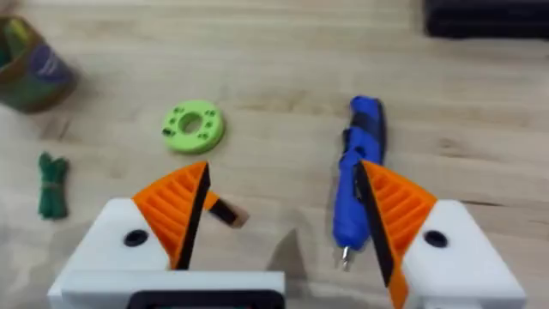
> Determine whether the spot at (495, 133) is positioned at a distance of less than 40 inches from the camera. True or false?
True
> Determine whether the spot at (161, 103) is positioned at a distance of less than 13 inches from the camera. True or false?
False
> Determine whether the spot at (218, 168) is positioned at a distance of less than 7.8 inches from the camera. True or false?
False
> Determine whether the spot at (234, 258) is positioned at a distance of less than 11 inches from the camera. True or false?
False
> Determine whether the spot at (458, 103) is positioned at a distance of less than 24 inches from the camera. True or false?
True
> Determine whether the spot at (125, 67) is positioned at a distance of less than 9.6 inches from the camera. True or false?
False
